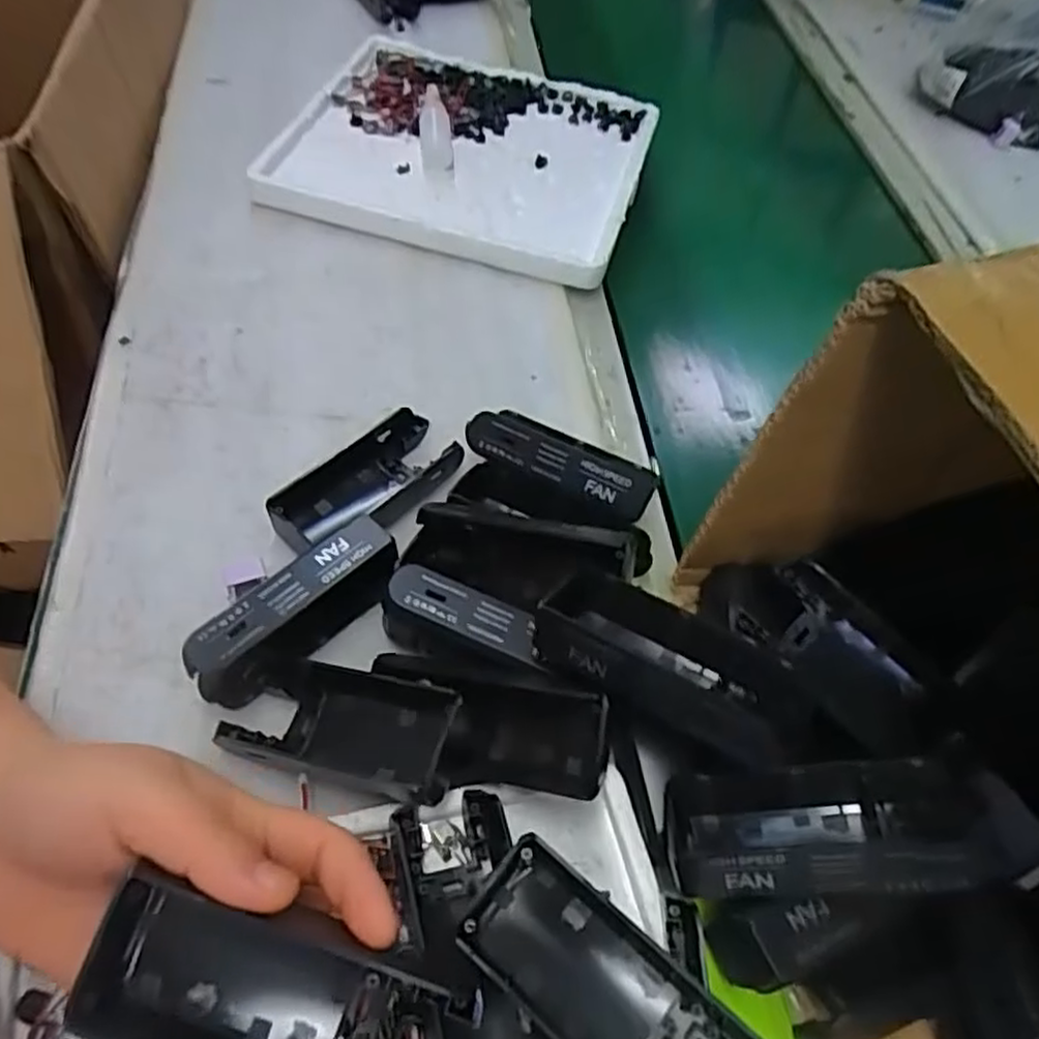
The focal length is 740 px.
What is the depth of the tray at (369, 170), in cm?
62.1
